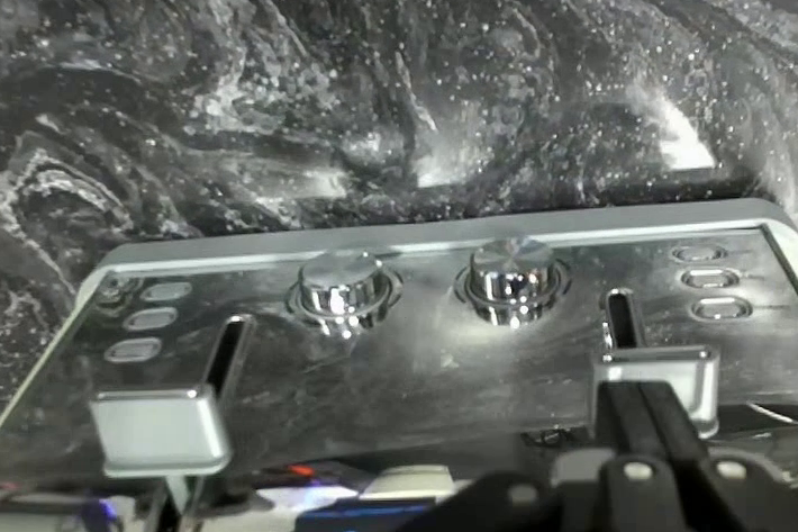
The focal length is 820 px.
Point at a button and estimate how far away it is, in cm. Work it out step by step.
Pixel: (134, 351)
Opposite edges: (104, 353), (160, 348)
Apparent span = sqrt((160 - 104)^2 + (353 - 348)^2) = 56 px
Actual span: about 1.8 cm
Distance = focal length * actual span / apparent span = 820 * 1.8 / 56 = 26.4 cm
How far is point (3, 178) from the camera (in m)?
0.316
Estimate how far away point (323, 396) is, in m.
0.243
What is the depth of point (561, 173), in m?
0.315
